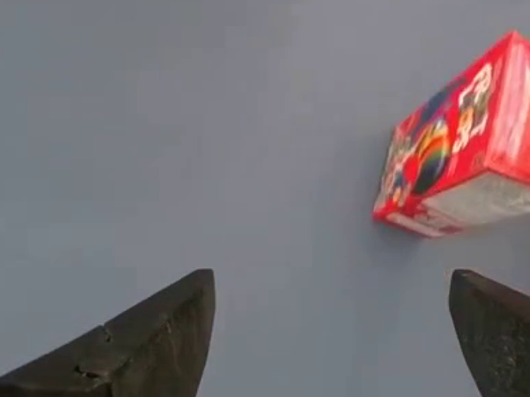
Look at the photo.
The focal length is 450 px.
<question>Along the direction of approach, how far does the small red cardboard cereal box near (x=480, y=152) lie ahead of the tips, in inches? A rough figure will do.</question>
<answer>4</answer>
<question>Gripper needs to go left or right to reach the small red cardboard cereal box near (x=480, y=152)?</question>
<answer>right</answer>
